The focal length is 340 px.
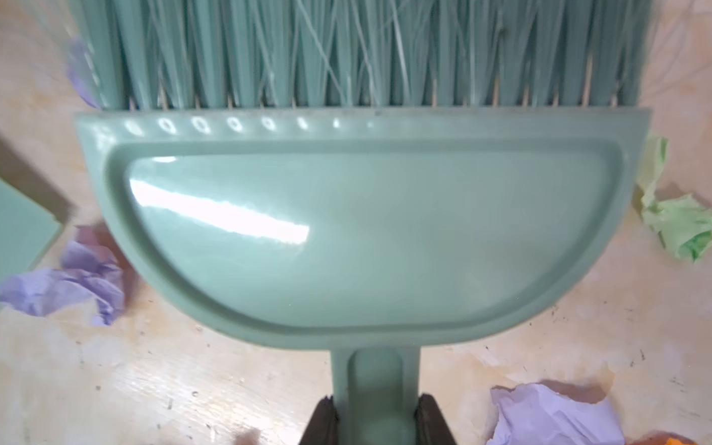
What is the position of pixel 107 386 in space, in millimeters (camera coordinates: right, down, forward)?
(-167, 104, 240)

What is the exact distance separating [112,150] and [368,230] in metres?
0.055

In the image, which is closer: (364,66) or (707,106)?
(364,66)

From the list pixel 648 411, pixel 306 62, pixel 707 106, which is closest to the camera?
pixel 306 62

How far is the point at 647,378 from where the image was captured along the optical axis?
0.222 meters

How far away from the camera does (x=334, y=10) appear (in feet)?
0.224

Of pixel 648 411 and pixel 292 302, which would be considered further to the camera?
pixel 648 411

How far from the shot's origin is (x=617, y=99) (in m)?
0.075

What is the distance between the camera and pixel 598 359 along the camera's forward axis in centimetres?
22.5

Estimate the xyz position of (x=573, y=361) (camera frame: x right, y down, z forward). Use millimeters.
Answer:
(151, 90, 226)

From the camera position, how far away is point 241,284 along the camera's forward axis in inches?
3.23

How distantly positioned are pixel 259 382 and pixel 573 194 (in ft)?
0.738

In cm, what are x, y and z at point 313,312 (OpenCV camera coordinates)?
(-1.0, 2.0, 8.3)

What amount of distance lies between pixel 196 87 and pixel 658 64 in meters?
0.334

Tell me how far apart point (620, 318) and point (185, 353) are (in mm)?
303

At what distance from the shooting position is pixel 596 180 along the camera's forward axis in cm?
7.2

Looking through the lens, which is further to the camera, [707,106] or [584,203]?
[707,106]

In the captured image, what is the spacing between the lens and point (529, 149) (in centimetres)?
7.1

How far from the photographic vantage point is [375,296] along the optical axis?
0.263 ft

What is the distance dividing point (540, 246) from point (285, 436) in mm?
219

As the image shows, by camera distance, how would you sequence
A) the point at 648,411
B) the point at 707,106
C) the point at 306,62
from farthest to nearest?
the point at 707,106
the point at 648,411
the point at 306,62

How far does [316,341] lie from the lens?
3.32 inches

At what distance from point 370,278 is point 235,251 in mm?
31
